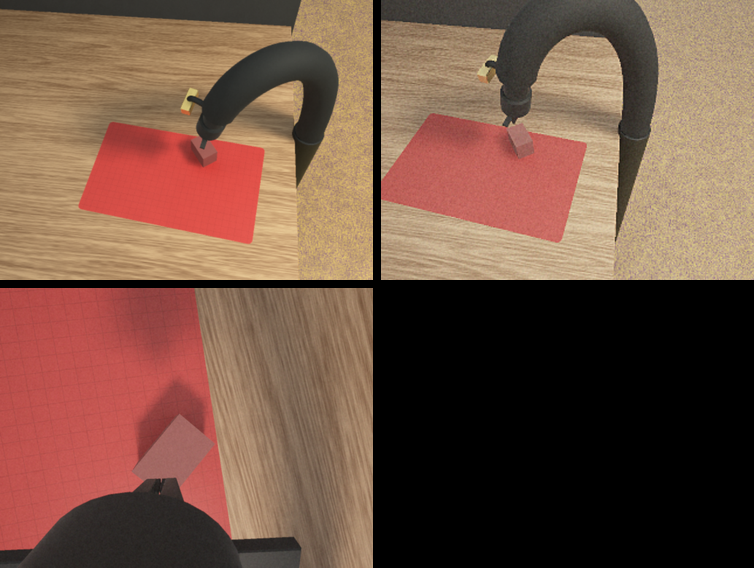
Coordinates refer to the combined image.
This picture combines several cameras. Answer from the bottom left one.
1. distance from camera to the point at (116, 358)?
238 millimeters
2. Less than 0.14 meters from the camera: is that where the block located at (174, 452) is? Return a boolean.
false
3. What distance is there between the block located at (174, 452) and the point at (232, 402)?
106 millimeters
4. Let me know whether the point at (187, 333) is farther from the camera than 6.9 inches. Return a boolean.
true
